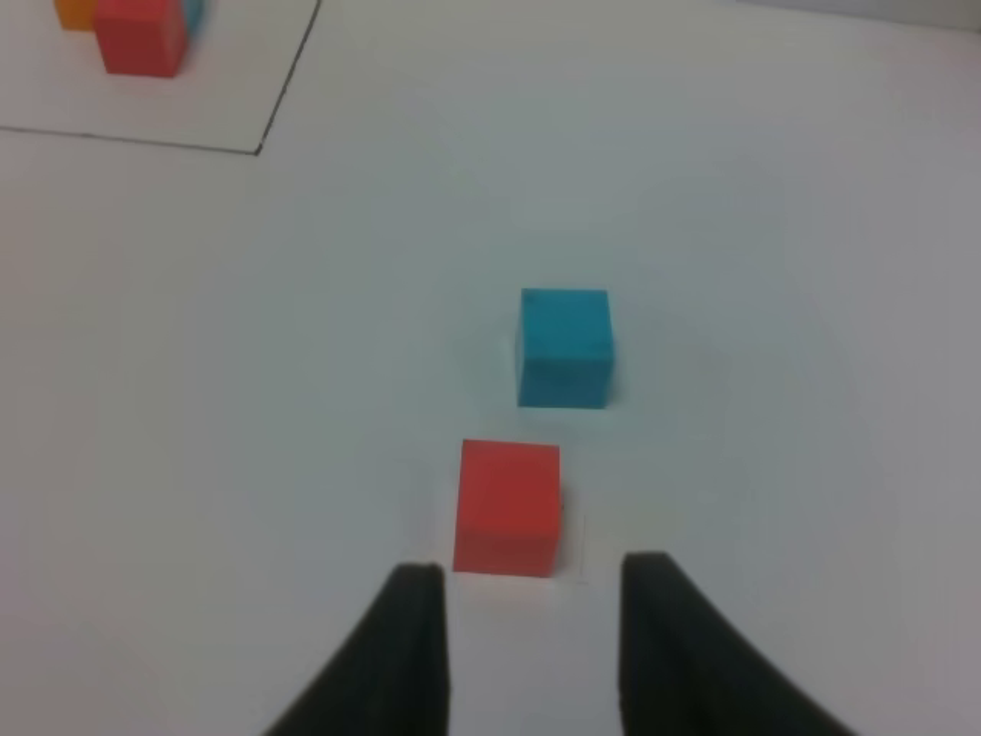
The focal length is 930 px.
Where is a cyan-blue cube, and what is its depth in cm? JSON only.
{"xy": [567, 330], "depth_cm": 41.6}
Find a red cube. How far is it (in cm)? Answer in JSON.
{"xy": [509, 506], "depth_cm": 36.3}
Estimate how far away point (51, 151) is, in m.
0.518
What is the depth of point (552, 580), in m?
0.386
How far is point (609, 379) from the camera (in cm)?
42.2
